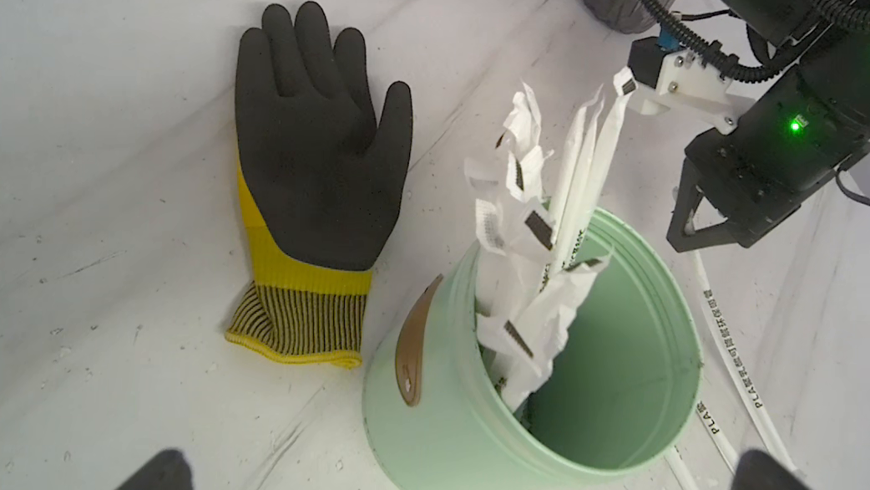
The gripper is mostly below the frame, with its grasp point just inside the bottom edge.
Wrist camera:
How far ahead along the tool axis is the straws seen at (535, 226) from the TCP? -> 6.5 cm.
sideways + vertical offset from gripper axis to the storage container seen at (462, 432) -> 0.3 cm to the left, then 9.8 cm down.
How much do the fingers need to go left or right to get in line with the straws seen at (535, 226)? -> 1.8 cm to the right.
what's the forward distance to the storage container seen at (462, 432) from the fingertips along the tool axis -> 8.9 cm.
